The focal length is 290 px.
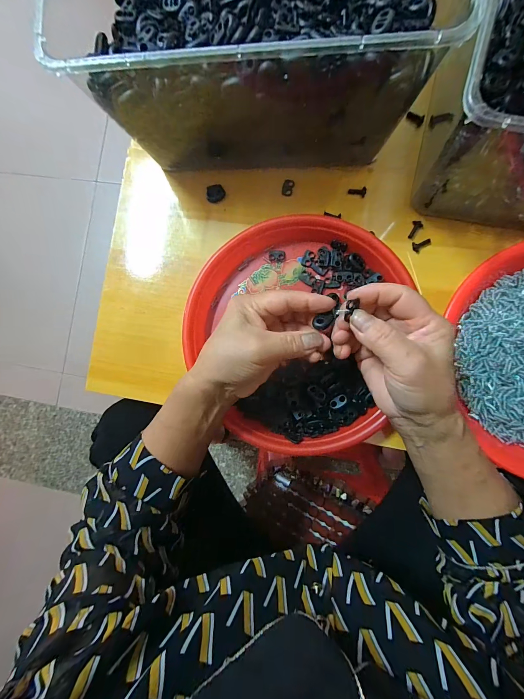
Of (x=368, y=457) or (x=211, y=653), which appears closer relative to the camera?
(x=211, y=653)

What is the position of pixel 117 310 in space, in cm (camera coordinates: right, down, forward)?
(-17.3, -4.7, 34.8)

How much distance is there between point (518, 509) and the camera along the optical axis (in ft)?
0.77

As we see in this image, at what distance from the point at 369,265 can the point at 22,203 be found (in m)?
1.75

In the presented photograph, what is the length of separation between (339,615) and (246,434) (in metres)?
0.16

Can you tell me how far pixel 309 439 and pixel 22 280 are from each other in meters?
1.71

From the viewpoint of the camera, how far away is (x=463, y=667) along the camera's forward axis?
182 millimetres

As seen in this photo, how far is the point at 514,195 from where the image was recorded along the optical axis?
276 millimetres

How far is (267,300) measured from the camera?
0.24 meters

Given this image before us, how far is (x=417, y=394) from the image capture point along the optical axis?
20.4 centimetres

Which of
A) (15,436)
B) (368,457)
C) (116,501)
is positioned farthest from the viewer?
(15,436)

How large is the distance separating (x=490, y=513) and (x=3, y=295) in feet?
5.88

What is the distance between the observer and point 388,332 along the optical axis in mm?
209

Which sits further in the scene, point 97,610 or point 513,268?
point 513,268

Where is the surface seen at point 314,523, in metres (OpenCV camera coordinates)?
(0.088, 0.292, 0.490)

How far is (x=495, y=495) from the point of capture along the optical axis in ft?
0.78

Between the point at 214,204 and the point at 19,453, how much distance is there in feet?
3.35

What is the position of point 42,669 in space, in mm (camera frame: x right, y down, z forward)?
(-126, 184, 167)

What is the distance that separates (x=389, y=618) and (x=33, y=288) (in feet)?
6.02

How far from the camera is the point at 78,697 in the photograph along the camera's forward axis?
15.8 cm

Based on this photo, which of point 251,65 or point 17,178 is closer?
point 251,65

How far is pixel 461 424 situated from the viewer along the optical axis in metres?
0.22

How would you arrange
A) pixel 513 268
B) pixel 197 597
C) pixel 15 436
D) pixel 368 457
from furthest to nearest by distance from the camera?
pixel 15 436, pixel 368 457, pixel 513 268, pixel 197 597
